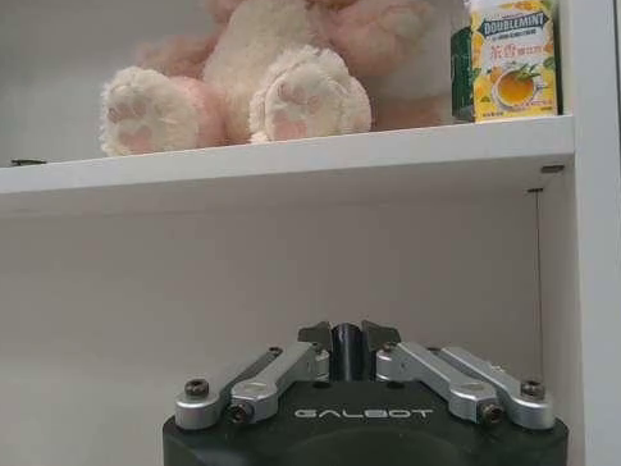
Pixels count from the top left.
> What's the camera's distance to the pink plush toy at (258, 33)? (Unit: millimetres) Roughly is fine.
about 394 mm
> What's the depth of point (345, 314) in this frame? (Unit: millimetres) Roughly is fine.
about 508 mm
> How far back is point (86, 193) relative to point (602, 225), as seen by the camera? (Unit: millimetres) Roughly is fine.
about 142 mm
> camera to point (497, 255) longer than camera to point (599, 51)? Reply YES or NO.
YES
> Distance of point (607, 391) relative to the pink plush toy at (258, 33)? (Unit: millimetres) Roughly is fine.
about 336 mm
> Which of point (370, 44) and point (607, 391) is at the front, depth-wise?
point (607, 391)
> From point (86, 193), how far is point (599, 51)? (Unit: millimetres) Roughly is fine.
about 330 mm
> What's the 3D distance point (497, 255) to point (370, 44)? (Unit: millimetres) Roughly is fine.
about 224 mm
